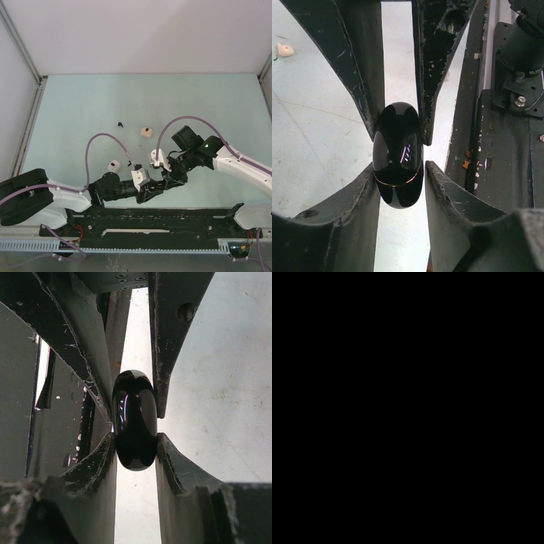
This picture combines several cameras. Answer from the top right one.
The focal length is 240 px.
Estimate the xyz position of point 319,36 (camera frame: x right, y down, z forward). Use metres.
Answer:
(-0.032, -0.036, 0.087)

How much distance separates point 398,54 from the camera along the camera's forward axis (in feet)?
1.183

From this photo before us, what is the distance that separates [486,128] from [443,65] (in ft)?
0.716

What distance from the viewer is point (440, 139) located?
285mm

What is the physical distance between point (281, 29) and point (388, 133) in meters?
0.343

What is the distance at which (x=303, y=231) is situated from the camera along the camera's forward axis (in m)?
0.043

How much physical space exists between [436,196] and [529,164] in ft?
0.723

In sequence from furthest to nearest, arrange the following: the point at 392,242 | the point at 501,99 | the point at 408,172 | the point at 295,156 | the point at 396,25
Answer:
the point at 396,25 > the point at 501,99 > the point at 295,156 > the point at 392,242 > the point at 408,172

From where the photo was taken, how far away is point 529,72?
1.103 ft

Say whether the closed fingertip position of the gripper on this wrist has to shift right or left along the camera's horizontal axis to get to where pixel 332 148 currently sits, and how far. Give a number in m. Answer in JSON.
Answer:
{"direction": "left", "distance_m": 0.077}

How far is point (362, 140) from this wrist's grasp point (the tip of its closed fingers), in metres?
0.131

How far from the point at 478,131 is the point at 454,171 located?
6.3 cm

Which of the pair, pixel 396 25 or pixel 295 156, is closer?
pixel 295 156

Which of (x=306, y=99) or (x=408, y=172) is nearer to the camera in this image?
(x=408, y=172)

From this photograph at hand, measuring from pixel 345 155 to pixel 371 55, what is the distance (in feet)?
0.548

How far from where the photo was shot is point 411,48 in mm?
371

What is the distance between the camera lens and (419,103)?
0.115m

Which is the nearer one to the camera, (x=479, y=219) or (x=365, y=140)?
(x=479, y=219)

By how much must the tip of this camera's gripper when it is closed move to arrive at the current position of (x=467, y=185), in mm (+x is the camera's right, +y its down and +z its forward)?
(68, 35, 114)

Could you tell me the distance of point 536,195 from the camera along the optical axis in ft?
0.827

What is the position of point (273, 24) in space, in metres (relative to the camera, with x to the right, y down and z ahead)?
(-0.206, -0.170, 0.367)

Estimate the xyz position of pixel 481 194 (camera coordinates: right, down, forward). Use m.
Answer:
(0.075, 0.060, 0.249)

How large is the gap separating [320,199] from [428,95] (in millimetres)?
172

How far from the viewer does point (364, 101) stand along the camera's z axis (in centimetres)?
11.4

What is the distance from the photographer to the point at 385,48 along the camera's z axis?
14.35 inches

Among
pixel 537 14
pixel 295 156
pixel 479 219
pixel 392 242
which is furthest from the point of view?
pixel 537 14

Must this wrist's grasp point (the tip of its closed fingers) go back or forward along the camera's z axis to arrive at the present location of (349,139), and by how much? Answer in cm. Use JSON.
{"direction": "forward", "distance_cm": 12.1}
